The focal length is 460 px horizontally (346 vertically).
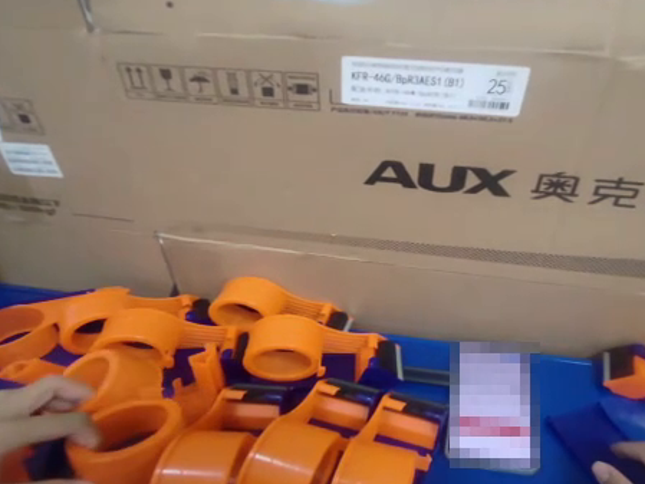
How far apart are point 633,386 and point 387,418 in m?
0.247

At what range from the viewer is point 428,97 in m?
0.350

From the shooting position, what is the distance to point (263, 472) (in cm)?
34.1

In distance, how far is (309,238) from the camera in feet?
1.592

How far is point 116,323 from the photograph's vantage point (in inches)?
20.45

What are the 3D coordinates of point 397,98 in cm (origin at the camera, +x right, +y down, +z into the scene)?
(6.1, -15.4, 35.8)

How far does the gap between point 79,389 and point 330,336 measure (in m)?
0.220

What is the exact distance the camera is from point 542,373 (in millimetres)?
467

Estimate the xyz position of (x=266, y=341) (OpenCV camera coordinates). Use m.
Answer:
(-0.053, 0.127, 0.474)

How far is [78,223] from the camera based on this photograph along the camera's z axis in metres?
0.582

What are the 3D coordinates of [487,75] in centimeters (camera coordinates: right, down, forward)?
(12.4, -16.6, 32.2)

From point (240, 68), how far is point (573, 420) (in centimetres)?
50.7

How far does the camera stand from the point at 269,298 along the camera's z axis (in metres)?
0.542

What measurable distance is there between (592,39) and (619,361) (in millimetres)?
409

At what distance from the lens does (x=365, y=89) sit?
35.9cm

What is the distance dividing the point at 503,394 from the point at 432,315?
128 mm

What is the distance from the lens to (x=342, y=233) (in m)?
0.470
